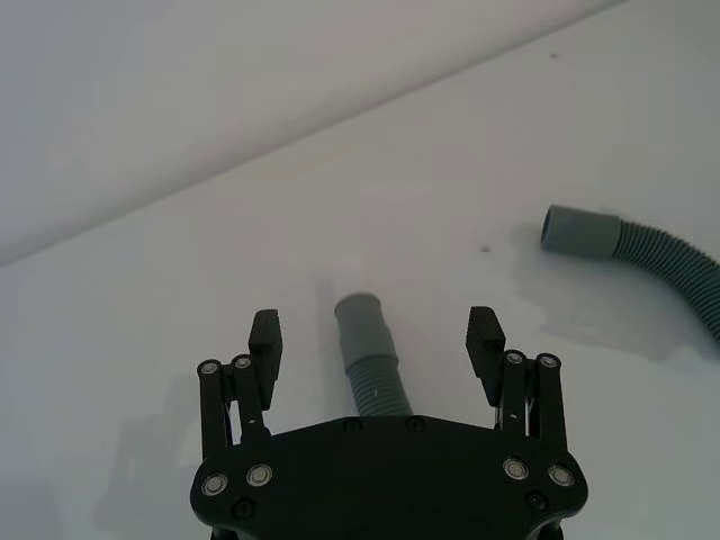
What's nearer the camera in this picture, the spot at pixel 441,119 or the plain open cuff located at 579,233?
the plain open cuff located at 579,233
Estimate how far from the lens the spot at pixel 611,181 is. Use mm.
roughly 325 millimetres
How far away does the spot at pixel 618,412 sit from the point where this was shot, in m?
roughly 0.209 metres
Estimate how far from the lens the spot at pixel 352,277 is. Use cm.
roughly 24.3 centimetres
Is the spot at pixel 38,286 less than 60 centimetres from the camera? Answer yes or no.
yes
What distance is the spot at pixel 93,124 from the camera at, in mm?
roughly 260 millimetres
